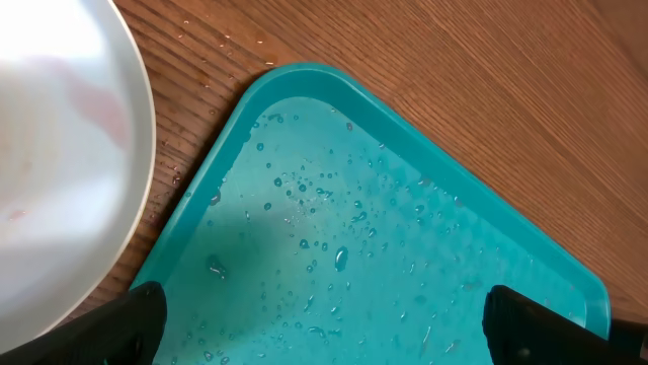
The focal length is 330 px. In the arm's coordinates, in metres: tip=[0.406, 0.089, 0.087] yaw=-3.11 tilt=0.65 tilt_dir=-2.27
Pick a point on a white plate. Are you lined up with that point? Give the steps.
White plate: at (61, 152)
Going straight down, the gripper lands at: (247, 248)
Error right in the image ≈ -0.080 m
Error up in the image ≈ 0.047 m
Image right, in the arm's axes = (cos(yaw), sin(yaw)) = (cos(-3.11), sin(-3.11)) = (-1.000, -0.032)
Image up, in the arm's axes = (-sin(yaw), cos(yaw)) = (0.032, -1.000)
Move = error right × image right + error up × image up = -0.080 × (-1.000, -0.032) + 0.047 × (0.032, -1.000) = (0.082, -0.044) m
Target = tip + move = (0.406, 0.089) + (0.082, -0.044) = (0.488, 0.045) m
Length of the move = √(0.082² + (-0.044)²) = 0.093 m
Lined up (within 0.02 m)? 0.093 ≥ 0.02, so no
